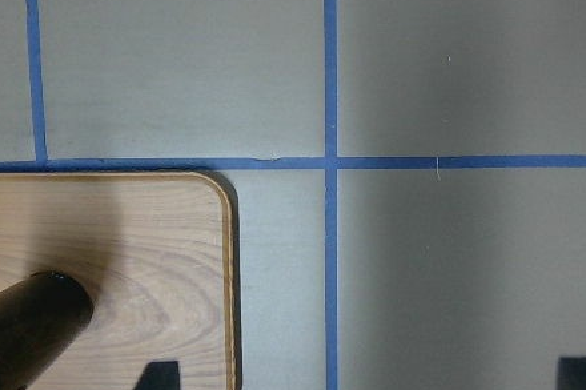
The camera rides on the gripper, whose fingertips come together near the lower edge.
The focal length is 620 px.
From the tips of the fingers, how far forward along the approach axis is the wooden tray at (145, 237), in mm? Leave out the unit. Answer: 357
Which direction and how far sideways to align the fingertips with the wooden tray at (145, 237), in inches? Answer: left by 6.2
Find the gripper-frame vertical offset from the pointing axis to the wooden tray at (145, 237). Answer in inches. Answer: down by 2.1
